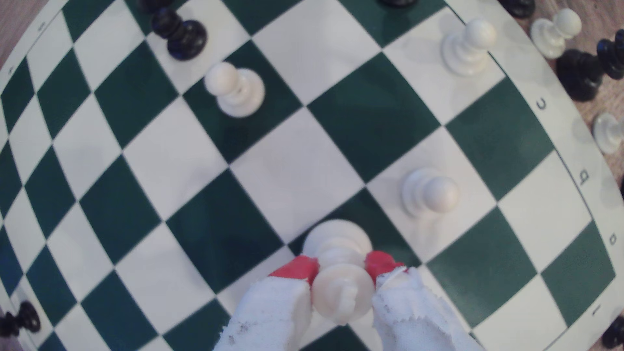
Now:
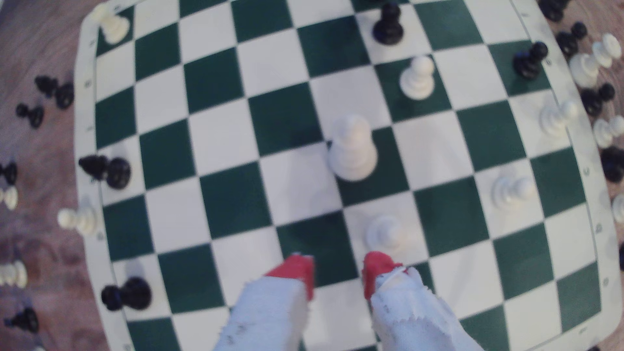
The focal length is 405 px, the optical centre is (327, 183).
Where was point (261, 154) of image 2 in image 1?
[114, 260]
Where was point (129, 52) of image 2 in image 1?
out of view
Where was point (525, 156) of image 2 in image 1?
[437, 125]
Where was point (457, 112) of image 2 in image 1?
[311, 106]
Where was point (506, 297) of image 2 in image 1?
[474, 323]
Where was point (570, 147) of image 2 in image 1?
[505, 78]
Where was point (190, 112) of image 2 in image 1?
[46, 236]
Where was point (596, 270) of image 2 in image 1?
[595, 231]
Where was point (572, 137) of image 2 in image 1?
[503, 63]
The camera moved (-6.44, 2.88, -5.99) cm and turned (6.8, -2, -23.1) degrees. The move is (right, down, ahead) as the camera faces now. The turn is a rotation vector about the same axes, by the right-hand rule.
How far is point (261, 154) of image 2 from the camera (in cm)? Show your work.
Same point in image 1: (114, 260)
Lens distortion: too large to triangulate
Estimated depth ≈ 21.4 cm
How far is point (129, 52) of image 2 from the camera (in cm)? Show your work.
Same point in image 1: out of view, so can't triangulate
Estimated depth ≈ 23.2 cm
